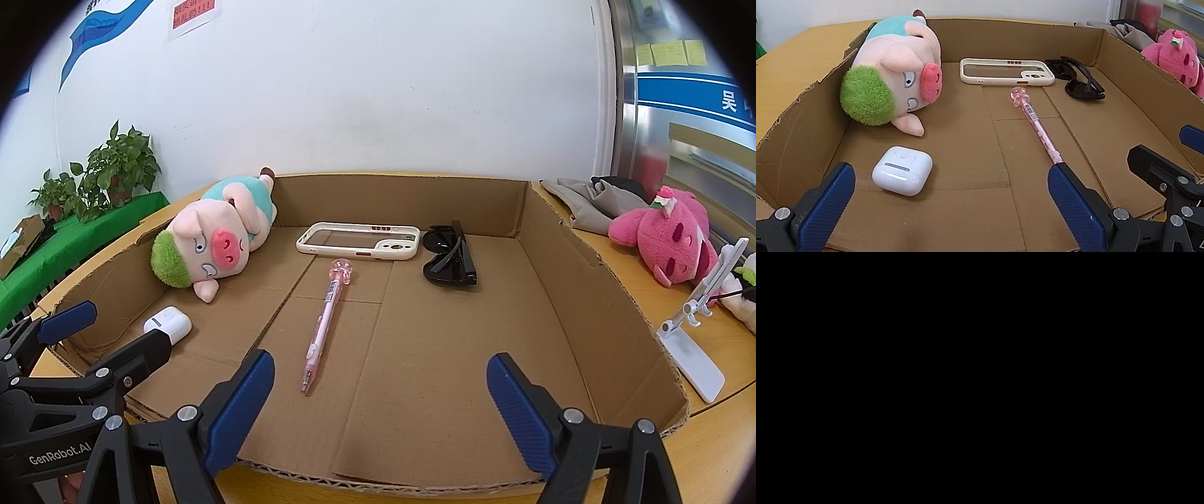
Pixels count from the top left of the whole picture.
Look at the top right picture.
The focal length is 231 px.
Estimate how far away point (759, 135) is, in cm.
23.0
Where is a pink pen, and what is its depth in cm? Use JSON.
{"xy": [1038, 127], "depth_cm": 24.1}
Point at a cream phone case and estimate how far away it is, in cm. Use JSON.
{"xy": [1006, 72], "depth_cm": 36.9}
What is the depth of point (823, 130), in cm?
19.5
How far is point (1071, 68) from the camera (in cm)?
36.6
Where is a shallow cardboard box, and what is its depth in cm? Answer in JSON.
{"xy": [805, 108], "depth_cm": 17.0}
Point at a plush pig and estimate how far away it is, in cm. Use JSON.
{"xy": [895, 78], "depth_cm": 21.4}
